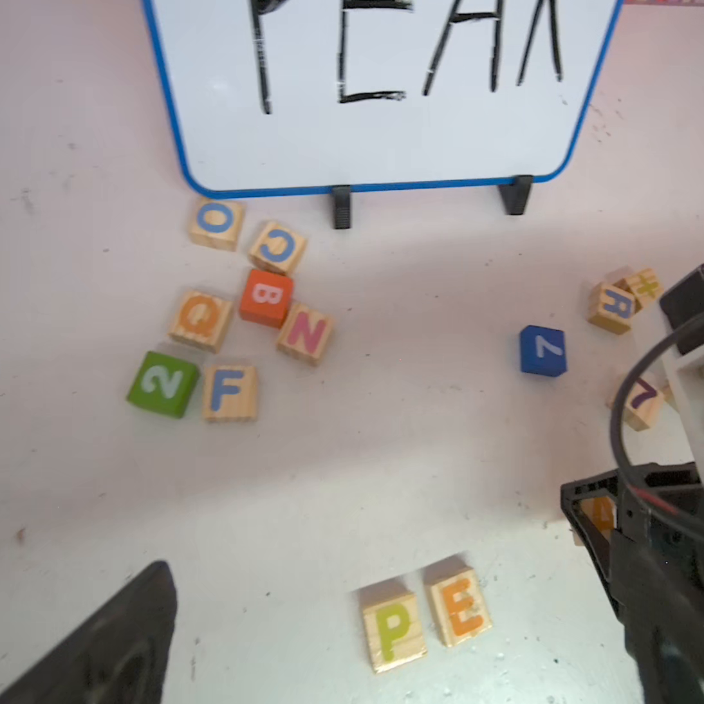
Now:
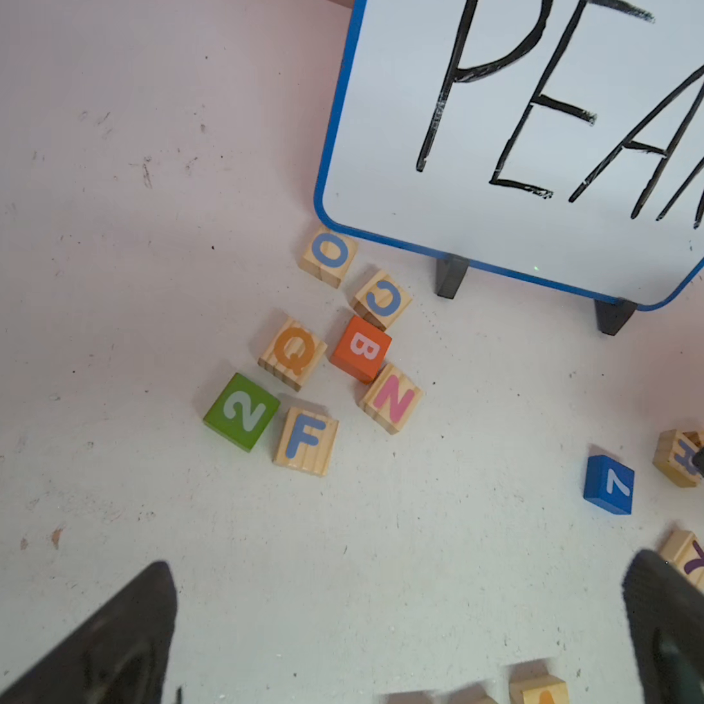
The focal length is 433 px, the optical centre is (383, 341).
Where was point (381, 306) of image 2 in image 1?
[276, 254]
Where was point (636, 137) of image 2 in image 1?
[460, 8]
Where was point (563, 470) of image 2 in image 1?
[495, 351]
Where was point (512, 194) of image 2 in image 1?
[366, 106]
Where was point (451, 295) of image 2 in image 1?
[347, 225]
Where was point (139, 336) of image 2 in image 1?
[55, 347]
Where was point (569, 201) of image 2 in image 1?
[423, 94]
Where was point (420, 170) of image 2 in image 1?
[269, 112]
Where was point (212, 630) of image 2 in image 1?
[182, 576]
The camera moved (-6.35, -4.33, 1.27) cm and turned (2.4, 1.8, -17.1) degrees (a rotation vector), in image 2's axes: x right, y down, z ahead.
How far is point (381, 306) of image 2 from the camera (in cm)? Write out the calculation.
Match in image 1: (276, 254)
Lens distortion: small
Without the rotation = (276, 254) rotated by (-2.4, -1.8, 17.1) degrees = (290, 242)
Disparity in x = 290 - 381 = -91 px
Pixels from centre = 290 - 383 = -93 px
Depth = (focal length · move right - pixels from centre · move ahead) / disparity = (433 · (-6.35) - (-93) · 1.27) / (-91) = (-2749.55 - (-118.11)) / (-91) = -2631.44 / (-91) = 28.9 cm
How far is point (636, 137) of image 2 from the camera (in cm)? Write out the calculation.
Match in image 1: (460, 8)
Lens distortion: small, but non-square pixels can throw off triangulation
Estimated depth ≈ 26.8 cm
